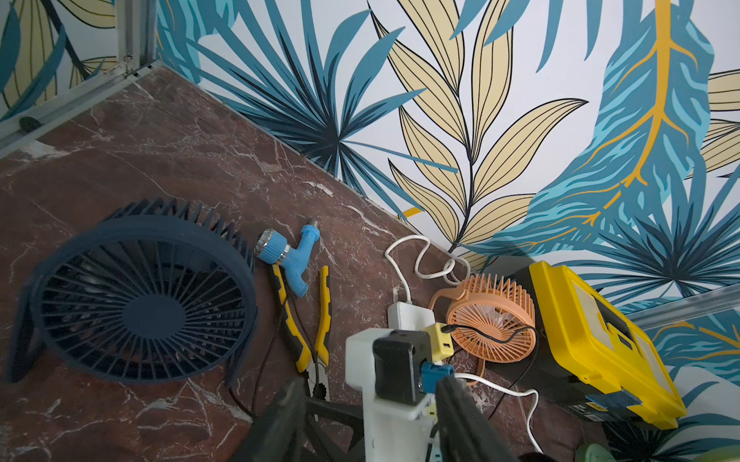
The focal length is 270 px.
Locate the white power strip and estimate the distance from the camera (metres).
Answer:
(404, 316), 0.415 metres

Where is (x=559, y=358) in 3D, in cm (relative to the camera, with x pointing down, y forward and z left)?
(17.6, 40.4, -27.8)

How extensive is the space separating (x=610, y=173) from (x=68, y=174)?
2.492 feet

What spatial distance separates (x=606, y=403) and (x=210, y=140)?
2.500ft

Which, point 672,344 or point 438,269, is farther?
point 672,344

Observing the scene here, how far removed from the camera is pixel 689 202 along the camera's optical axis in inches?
19.80

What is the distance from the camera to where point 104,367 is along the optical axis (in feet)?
0.658

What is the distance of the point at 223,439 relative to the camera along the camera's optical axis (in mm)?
254

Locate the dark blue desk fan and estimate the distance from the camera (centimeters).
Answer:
(148,302), 18.9 centimeters

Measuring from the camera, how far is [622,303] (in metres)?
0.723

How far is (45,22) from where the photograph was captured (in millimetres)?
299

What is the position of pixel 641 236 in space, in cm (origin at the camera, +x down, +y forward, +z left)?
(1.1, 57.0, -56.3)

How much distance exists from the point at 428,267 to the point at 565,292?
0.230m

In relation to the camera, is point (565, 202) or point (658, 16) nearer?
point (658, 16)

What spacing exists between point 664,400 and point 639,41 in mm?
533

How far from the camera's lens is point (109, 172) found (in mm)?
302

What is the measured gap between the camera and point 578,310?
423 mm

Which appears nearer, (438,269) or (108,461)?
(108,461)

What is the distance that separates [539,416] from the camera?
1.770 feet
